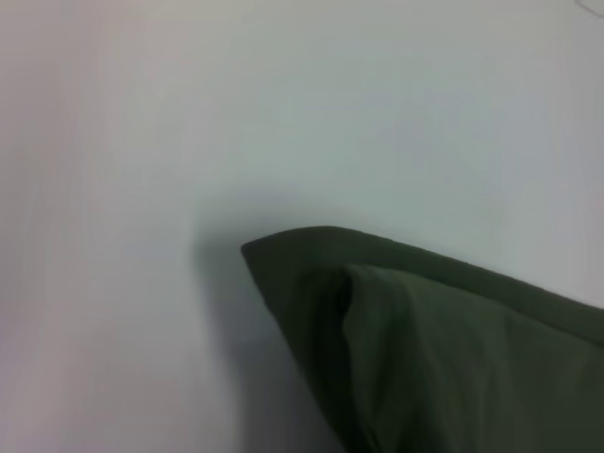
[request] depth from camera for pixel (357,95)
Roughly is fine.
[reply] about 30cm
[request] Is pixel (103,355) farther from the camera than pixel (410,188)?
[reply] no
[request] From where this photo was taken, how far away is pixel (542,65)? Roughly is fine.
[reply] about 38cm
[request] What's the depth of pixel (17,227) in this frame? Roughly is fine.
[reply] about 21cm
[request] How far into the scene is pixel (109,245), counting from the camera? Roughly is fine.
[reply] about 22cm
[request] Distance from camera to pixel (162,358): does it exceed 30cm?
[reply] no
